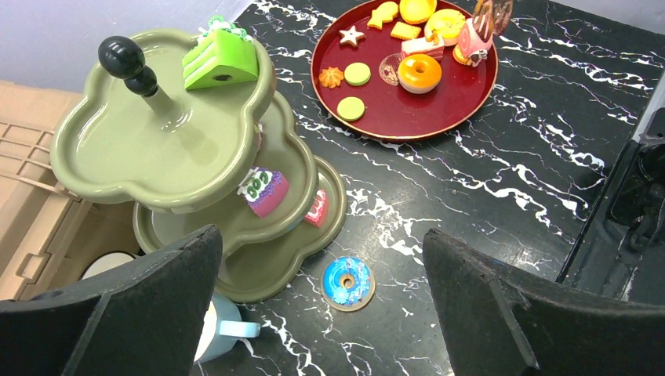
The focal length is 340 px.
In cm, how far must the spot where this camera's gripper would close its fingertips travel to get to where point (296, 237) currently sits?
34.1

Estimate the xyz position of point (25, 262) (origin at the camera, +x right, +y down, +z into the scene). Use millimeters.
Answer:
(-299, 70, 333)

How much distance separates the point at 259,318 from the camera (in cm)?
46.1

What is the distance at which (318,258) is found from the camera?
48.1cm

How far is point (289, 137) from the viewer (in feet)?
1.308

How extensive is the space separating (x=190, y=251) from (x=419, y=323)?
0.387 meters

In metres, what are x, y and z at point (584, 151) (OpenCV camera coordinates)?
(0.375, -0.058, 0.486)

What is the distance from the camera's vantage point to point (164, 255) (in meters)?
0.104

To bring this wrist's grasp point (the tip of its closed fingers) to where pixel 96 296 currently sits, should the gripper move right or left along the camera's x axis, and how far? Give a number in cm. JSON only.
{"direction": "left", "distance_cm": 4.6}

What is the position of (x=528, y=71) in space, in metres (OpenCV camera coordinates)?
(0.330, -0.196, 0.549)

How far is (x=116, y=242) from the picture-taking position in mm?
454

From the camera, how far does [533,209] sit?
466mm

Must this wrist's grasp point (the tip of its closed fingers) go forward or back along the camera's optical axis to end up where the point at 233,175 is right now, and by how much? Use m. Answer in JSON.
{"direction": "forward", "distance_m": 0.110}

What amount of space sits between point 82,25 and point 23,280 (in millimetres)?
396

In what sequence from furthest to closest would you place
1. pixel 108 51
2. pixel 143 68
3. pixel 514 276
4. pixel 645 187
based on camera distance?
pixel 645 187
pixel 143 68
pixel 108 51
pixel 514 276

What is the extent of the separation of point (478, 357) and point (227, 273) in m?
0.431

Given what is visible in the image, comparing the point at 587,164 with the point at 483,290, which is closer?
the point at 483,290

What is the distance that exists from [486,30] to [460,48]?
51mm

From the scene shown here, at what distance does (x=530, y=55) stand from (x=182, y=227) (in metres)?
0.597

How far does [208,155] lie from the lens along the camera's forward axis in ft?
0.904

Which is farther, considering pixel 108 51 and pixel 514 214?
pixel 514 214

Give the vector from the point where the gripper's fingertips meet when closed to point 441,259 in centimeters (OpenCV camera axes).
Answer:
(4.5, 0.7, -2.5)

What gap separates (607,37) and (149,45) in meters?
0.684

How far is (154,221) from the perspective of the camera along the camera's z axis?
386mm

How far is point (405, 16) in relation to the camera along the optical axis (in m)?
0.597

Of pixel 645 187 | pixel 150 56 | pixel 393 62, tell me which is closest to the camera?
pixel 150 56

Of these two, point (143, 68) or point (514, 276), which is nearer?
point (514, 276)
